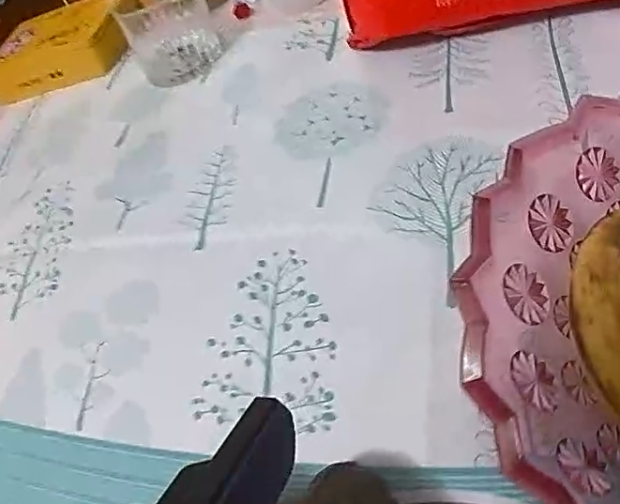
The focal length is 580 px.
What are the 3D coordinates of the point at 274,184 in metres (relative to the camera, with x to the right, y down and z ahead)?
(-0.025, -0.045, 0.392)

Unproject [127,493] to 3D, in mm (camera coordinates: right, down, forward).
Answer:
(-110, 131, 296)

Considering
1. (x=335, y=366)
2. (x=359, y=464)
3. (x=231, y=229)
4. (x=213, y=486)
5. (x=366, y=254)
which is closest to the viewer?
(x=213, y=486)

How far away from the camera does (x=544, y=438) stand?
0.635 feet

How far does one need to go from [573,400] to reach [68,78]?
56.6 centimetres

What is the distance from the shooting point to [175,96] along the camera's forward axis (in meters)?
0.49

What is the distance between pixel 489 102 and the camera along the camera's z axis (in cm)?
38.2

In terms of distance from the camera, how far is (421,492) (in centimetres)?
25.1

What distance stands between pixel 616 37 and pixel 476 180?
0.19 meters

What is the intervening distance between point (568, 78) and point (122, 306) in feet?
1.15

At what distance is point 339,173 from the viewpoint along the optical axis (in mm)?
381

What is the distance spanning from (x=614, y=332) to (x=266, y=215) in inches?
9.12

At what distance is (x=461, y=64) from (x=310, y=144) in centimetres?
13.3

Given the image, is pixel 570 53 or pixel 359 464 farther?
pixel 570 53

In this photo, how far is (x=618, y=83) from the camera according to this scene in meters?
0.36

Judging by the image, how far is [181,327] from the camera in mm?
347

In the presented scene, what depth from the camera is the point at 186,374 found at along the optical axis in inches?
12.88

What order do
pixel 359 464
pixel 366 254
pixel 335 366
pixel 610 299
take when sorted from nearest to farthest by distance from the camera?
pixel 610 299 → pixel 359 464 → pixel 335 366 → pixel 366 254

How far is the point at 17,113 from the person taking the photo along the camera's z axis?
58.2 centimetres

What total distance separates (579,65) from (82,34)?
47.4 cm

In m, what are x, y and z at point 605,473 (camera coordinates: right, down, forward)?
(0.112, 0.089, 0.194)

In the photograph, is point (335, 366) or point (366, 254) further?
point (366, 254)

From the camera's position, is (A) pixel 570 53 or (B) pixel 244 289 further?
(A) pixel 570 53
